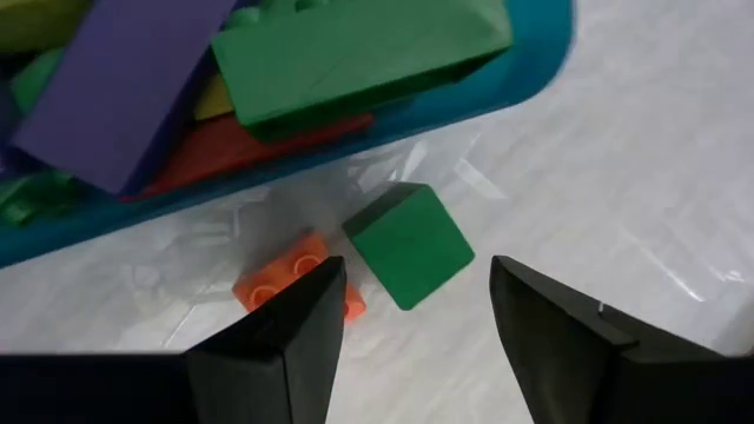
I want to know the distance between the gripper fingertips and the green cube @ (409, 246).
About 0.019 metres.

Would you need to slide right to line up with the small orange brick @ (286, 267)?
no

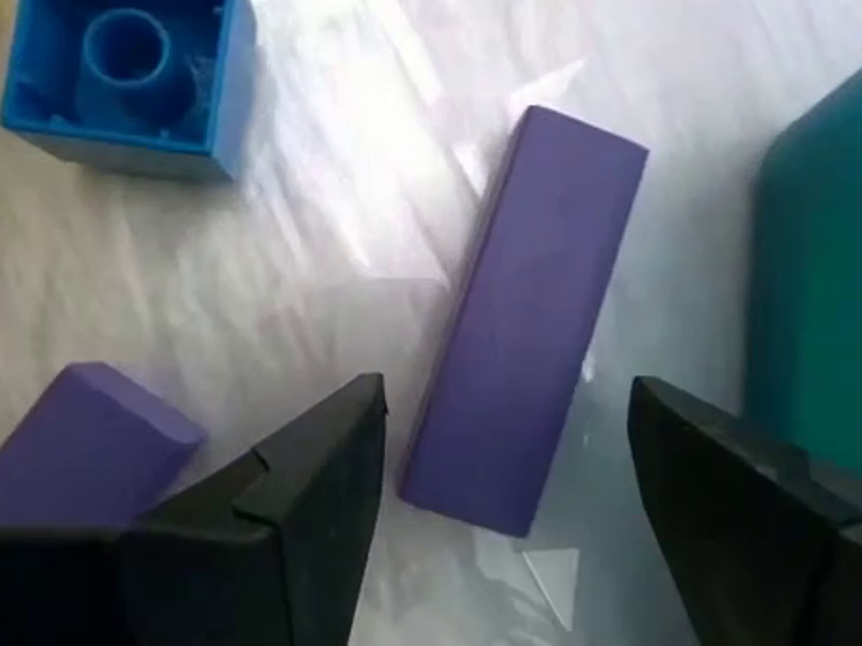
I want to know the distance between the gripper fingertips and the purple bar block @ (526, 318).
About 0.018 metres.

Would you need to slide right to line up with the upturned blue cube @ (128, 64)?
no

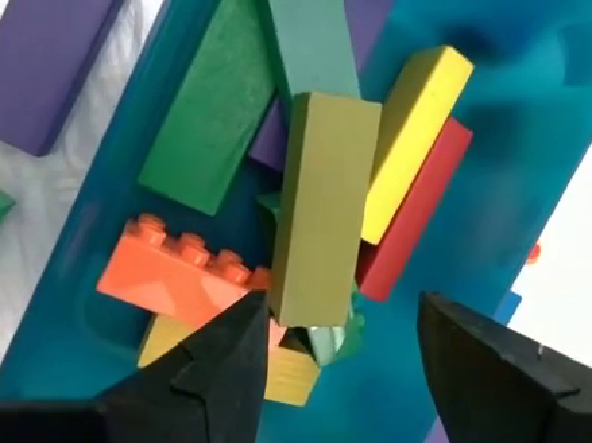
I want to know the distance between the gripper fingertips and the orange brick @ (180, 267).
About 0.057 metres.

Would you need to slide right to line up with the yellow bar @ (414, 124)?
yes

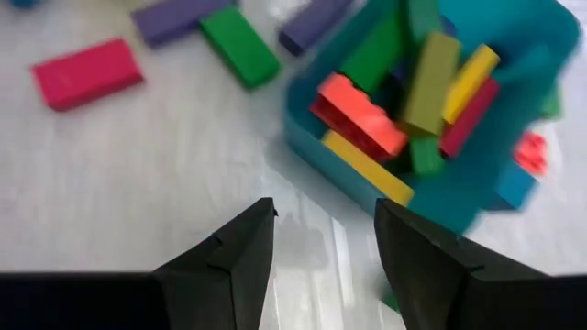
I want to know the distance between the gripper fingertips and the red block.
About 0.185 metres.

